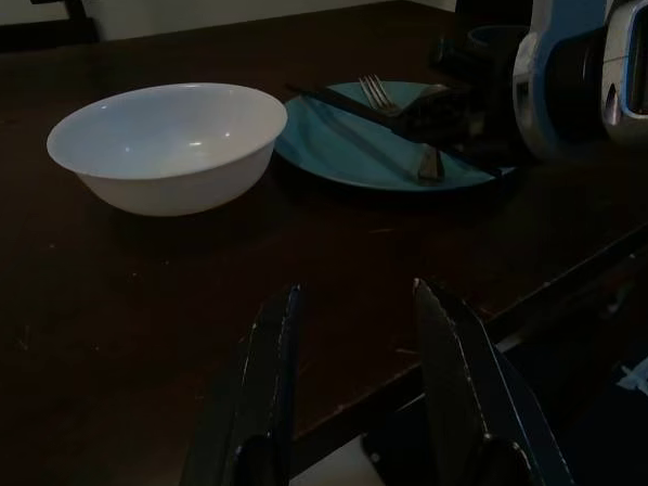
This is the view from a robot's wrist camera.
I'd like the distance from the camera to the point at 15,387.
187 millimeters.
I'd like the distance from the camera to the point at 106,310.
223 millimeters.
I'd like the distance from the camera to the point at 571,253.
255 millimeters.
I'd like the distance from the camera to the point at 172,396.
185 millimeters.
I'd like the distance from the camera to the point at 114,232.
273 millimeters.
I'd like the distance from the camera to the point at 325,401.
182 millimeters.
